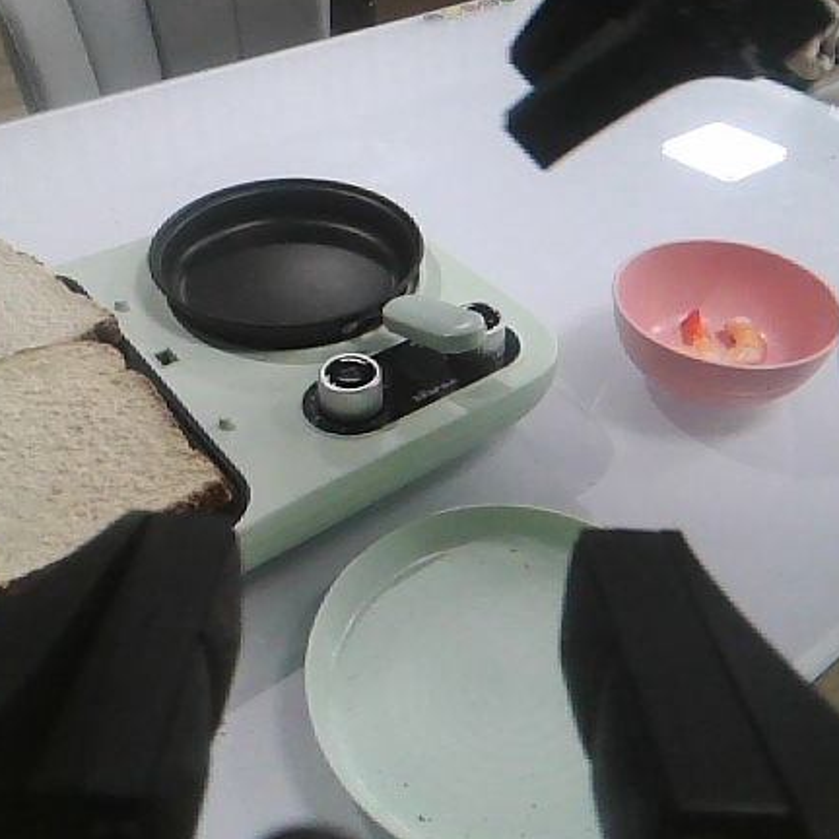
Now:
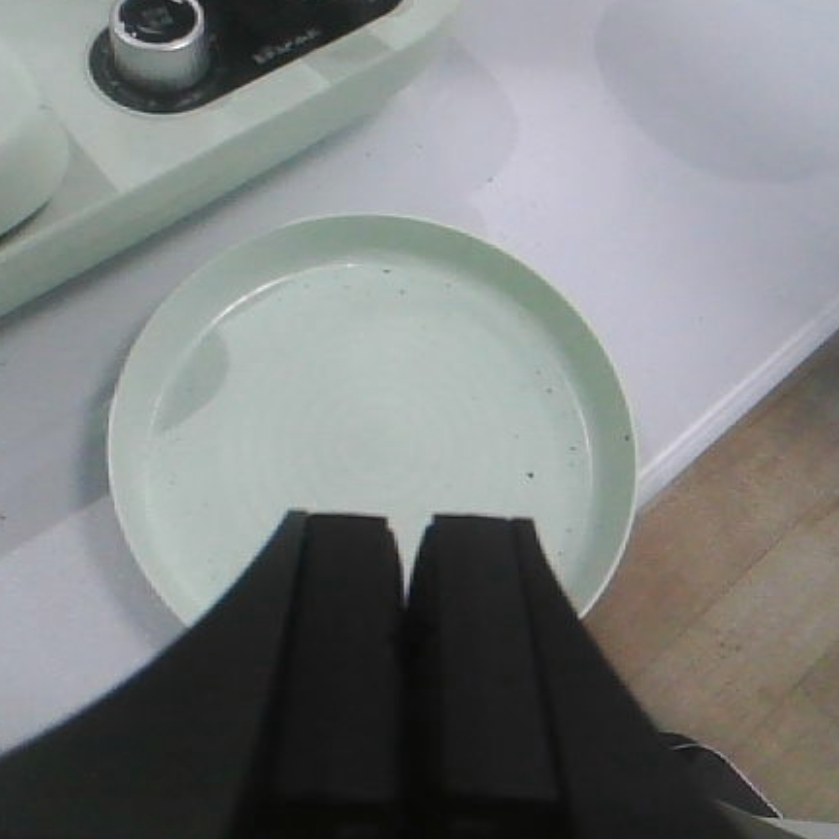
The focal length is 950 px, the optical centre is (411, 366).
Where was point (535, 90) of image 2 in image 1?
[625, 419]
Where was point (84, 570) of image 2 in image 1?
[282, 776]
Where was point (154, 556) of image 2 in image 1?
[337, 760]
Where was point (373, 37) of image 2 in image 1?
[497, 381]
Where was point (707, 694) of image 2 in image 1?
out of view
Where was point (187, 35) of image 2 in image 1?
[369, 384]
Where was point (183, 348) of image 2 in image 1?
[359, 607]
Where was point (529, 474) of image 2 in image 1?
hidden
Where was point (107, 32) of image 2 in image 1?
[316, 384]
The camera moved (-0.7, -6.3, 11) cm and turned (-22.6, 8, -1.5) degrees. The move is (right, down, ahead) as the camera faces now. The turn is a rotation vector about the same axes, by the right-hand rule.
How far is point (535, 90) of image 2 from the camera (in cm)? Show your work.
Match in image 1: (625, 419)
Lens distortion: small
With the camera's turn undone = (625, 419) rotated by (22.6, -8, 1.5) degrees = (499, 38)
Shift in y = 38 − 90 = -52 px
Pixels from centre = 38 − 366 = -328 px
Depth = (focal length × move down − pixels from centre × move ahead) / shift = (950 × (-6.3) − (-328) × 11) / (-52) = (-5985 − (-3608)) / (-52) = -2377 / (-52) = 45.7 cm
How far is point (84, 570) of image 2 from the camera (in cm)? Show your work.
Match in image 1: (282, 776)
Lens distortion: small
With the camera's turn undone = (282, 776) rotated by (22.6, -8, 1.5) degrees = (153, 378)
Shift in y = 378 − 570 = -192 px
Pixels from centre = 378 − 366 = 12 px
Depth = (focal length × move down − pixels from centre × move ahead) / shift = (950 × (-6.3) − 12 × 11) / (-192) = (-5985 − 132) / (-192) = -6117 / (-192) = 31.9 cm
